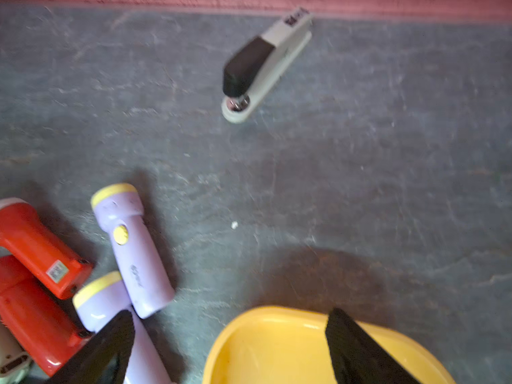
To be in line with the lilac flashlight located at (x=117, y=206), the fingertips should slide 0.11 m left.
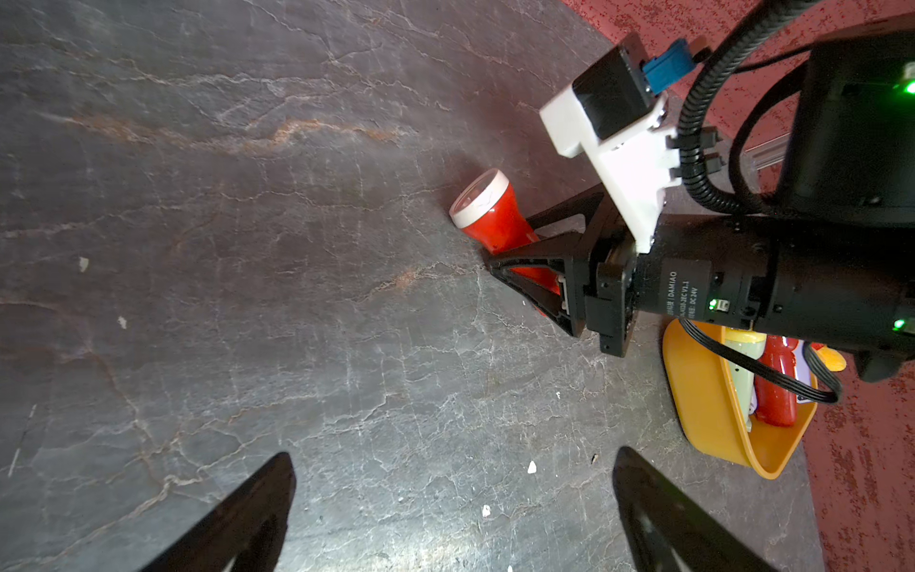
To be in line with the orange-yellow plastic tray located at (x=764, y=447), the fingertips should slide 0.34 m right.
